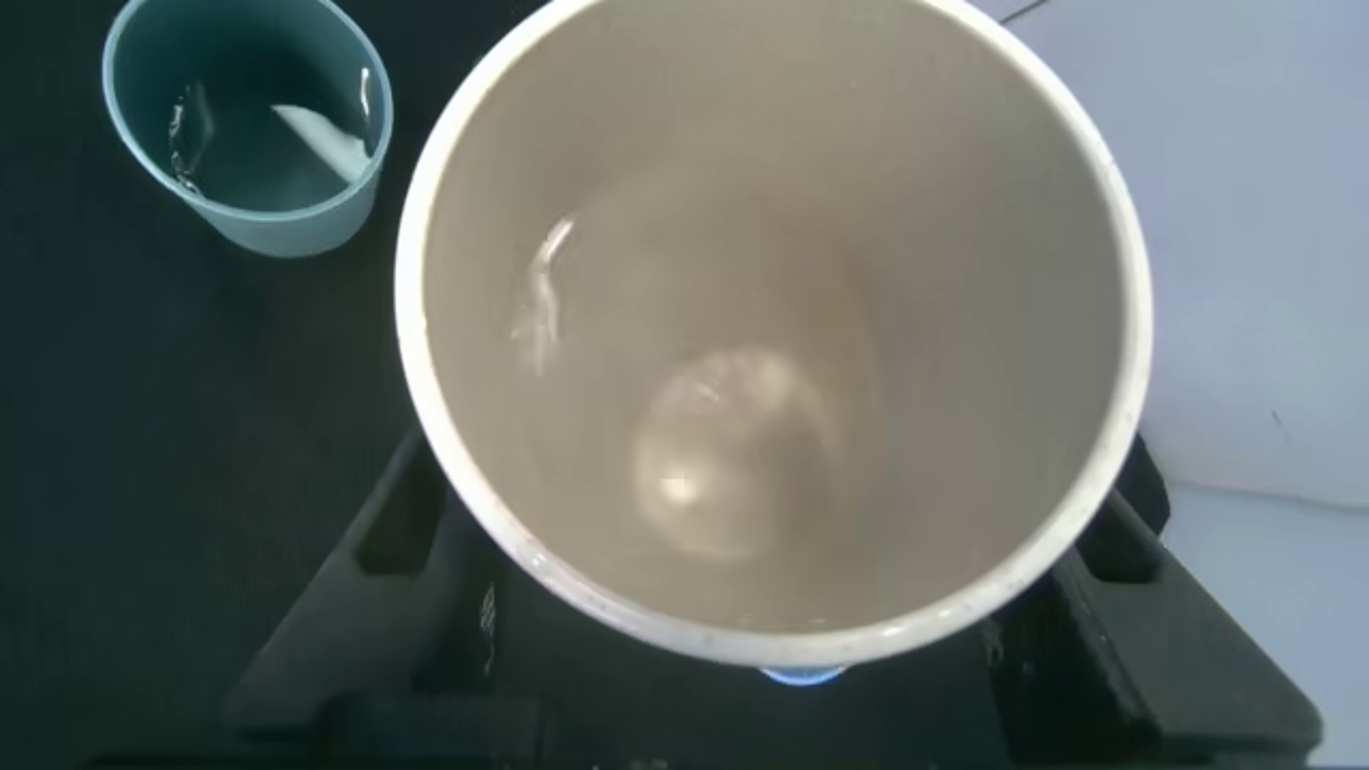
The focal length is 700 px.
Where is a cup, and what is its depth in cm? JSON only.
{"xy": [771, 257], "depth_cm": 12.9}
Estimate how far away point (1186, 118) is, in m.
0.368
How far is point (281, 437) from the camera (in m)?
0.290
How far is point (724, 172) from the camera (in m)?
0.118
